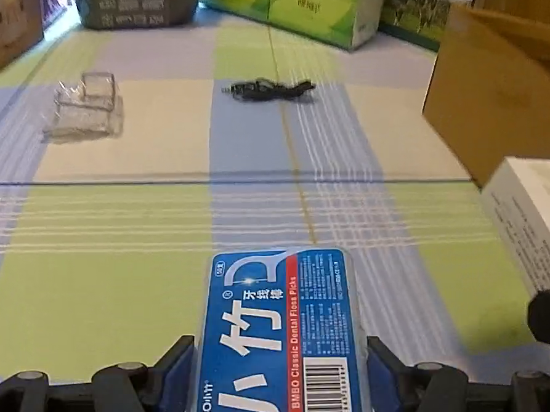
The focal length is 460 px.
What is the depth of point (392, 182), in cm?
37.9
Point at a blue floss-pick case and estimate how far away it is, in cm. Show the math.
Location: (279, 353)
Edge pixels: (197, 360), (366, 358)
Size in pixels = √((366 - 197)² + (360 - 358)²) = 169 px
Real size ≈ 5.0 cm
Distance from the camera = focal length × real size / size in pixels = 460 × 5.0 / 169 = 13.6 cm
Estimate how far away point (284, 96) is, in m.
0.457
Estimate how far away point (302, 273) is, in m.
0.154
